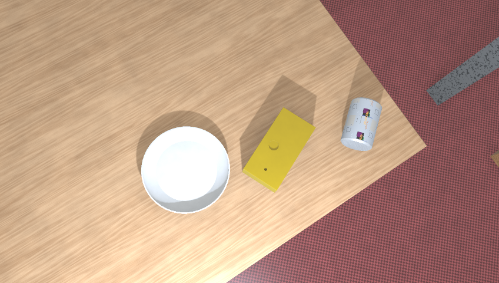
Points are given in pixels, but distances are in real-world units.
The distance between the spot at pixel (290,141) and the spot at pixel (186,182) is 26.1 centimeters.
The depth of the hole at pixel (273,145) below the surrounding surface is 0.3 centimeters.
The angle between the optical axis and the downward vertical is 14 deg.
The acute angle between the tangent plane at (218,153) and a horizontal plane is 32 deg.
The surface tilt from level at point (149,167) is 32 deg.
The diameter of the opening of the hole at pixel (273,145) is 2.3 centimeters.
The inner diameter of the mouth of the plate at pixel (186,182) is 19.6 centimeters.
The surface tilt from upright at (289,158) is 90 deg.
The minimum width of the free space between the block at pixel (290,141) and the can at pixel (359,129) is 6.6 centimeters.
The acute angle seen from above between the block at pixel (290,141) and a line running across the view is 58 deg.
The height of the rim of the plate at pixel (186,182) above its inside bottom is 2.0 centimeters.
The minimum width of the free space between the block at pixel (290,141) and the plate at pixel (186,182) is 2.9 centimeters.
